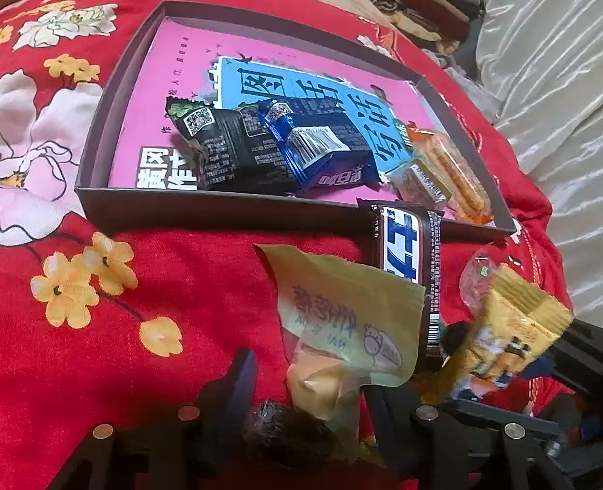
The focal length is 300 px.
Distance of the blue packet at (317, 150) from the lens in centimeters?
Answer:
14.9 cm.
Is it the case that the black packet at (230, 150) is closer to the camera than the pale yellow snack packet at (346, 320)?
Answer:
No.
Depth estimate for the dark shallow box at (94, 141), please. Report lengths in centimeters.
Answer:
9.8 cm.
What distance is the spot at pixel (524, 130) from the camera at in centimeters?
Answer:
111.4 cm.
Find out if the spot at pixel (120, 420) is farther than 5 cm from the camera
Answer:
Yes.
